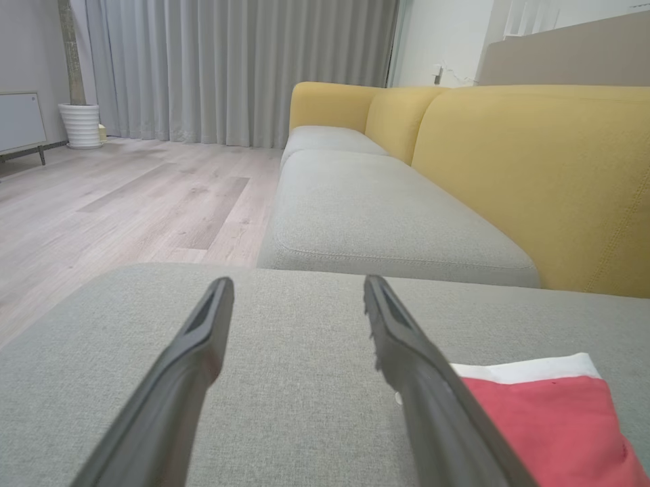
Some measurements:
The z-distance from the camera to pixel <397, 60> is 3.14 metres.
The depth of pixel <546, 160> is 0.78 metres.
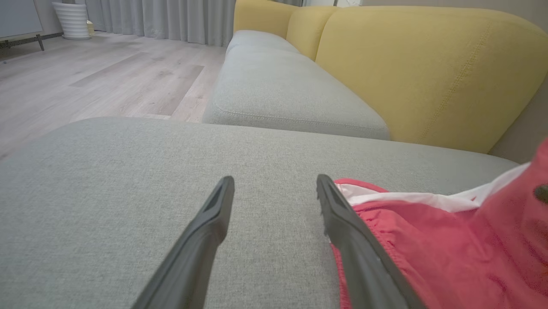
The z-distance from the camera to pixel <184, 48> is 2.75 metres.
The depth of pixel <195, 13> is 2.98 metres.
